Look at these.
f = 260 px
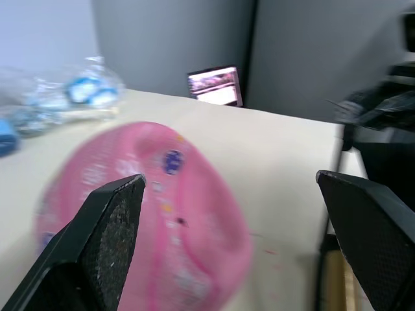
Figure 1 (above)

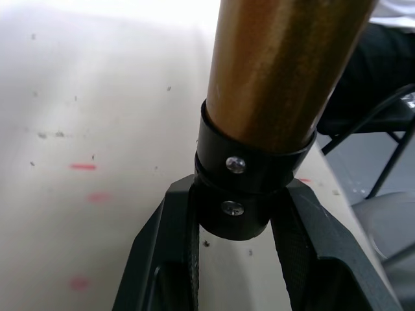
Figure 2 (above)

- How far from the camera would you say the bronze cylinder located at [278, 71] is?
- 5 centimetres.
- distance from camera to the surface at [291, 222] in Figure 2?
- 7 centimetres.
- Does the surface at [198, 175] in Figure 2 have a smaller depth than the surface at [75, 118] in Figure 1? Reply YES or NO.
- YES.
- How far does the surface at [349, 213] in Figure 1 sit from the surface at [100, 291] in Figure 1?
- 7 centimetres.
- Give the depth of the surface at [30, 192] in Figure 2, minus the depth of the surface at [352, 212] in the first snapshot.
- 3 centimetres.
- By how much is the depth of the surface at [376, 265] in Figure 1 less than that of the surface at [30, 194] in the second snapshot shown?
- 4 centimetres.
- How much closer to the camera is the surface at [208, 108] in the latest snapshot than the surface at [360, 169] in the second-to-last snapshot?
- 37 centimetres.
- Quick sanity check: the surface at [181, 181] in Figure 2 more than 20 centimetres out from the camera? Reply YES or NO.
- NO.
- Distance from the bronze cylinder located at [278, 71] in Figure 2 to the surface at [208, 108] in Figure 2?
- 2 centimetres.
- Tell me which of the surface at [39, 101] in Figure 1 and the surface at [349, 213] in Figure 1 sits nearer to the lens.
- The surface at [349, 213] in Figure 1.
